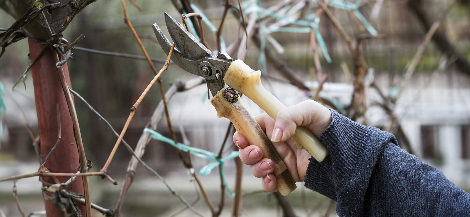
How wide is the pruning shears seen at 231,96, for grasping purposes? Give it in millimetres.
Edge to edge, the pruning shears seen at 231,96 spans 62 mm.
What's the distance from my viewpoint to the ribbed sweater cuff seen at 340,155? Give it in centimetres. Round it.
The estimated depth of the ribbed sweater cuff seen at 340,155 from the camera is 38 cm.
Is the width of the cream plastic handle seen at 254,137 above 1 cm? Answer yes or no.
yes
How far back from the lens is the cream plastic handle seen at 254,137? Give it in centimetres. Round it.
The cream plastic handle seen at 254,137 is at a depth of 40 cm.
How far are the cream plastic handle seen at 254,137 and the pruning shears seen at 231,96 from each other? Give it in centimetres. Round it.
The real-world distance between the cream plastic handle seen at 254,137 and the pruning shears seen at 231,96 is approximately 6 cm.
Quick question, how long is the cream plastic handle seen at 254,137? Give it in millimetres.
The longest visible dimension of the cream plastic handle seen at 254,137 is 135 mm.
